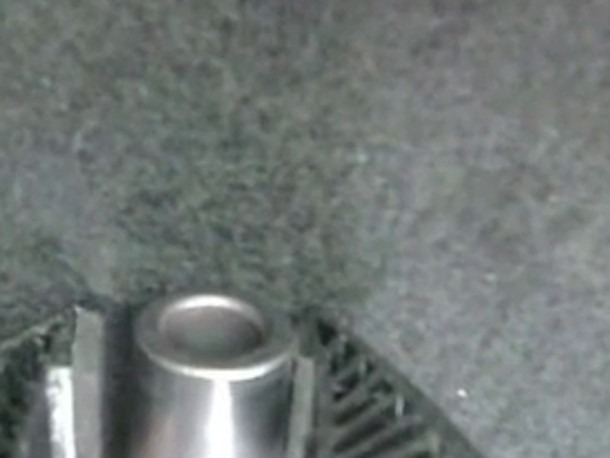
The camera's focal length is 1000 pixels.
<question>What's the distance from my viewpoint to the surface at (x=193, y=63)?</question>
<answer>Estimated at 9.9 cm.</answer>
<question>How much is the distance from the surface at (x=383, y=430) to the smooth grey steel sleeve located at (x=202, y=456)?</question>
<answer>Around 2.0 cm.</answer>
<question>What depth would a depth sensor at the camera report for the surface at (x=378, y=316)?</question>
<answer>Roughly 11.4 cm.</answer>
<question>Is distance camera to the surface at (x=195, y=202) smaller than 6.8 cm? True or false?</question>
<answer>False.</answer>
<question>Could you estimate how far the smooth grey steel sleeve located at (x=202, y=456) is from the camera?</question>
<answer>Estimated at 11.1 cm.</answer>
